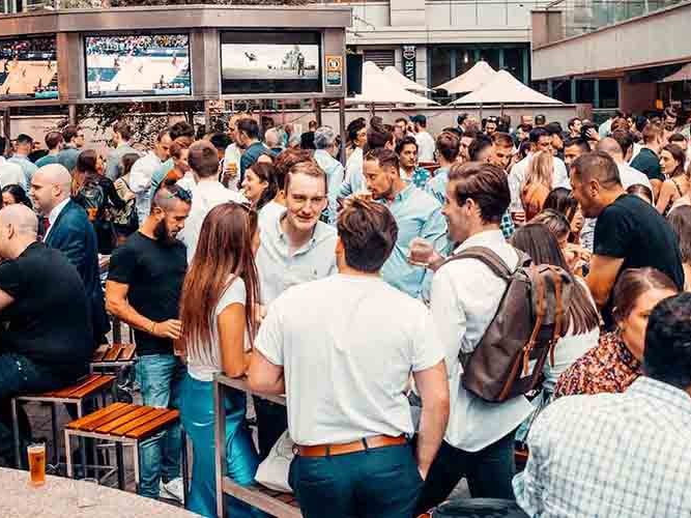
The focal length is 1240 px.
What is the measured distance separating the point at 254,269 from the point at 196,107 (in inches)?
449

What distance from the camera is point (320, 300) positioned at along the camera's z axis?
452 cm

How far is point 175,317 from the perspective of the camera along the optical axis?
715 centimetres

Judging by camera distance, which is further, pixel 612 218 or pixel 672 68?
pixel 672 68

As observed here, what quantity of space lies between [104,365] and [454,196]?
3.64 metres

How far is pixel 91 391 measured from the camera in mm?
7310

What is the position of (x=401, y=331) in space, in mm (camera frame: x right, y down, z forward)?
(203, 262, 4503)

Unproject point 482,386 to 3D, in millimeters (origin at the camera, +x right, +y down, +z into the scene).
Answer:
(553, 517, 5002)

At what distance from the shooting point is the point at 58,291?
22.9 ft

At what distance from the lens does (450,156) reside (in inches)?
431

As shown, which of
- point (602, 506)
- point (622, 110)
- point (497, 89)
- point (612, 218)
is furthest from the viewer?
point (622, 110)

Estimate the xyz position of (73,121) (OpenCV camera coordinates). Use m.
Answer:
(-3.20, -1.61, 14.57)

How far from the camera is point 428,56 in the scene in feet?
136

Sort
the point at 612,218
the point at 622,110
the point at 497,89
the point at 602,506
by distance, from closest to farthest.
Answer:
the point at 602,506
the point at 612,218
the point at 497,89
the point at 622,110

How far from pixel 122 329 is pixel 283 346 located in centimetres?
788

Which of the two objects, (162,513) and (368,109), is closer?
(162,513)

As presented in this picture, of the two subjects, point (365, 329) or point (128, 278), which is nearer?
point (365, 329)

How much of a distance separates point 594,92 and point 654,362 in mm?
40509

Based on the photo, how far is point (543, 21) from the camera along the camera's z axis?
34.8 m

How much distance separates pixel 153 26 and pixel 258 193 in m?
5.50

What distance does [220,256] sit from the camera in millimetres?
5983

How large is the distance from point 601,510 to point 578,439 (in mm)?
196

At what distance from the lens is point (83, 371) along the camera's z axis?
293 inches
